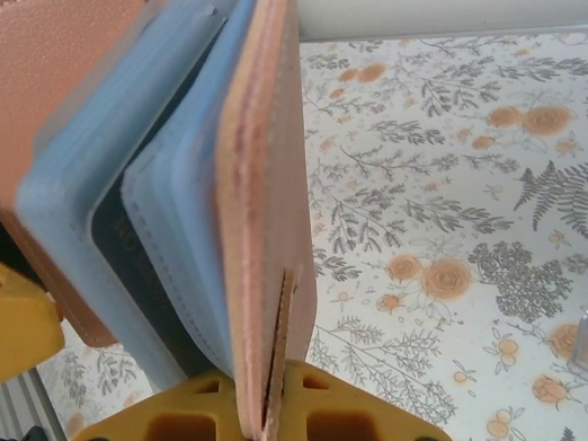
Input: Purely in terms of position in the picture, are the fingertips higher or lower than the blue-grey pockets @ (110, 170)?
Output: Lower
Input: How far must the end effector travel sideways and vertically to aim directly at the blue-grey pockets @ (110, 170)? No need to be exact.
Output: Left by 0.02 m and up by 0.05 m
